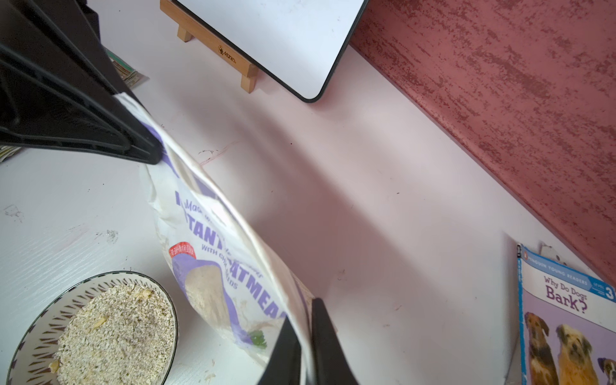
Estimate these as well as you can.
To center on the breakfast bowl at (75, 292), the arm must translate left.
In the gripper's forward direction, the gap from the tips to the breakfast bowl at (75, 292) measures 2.6 inches.
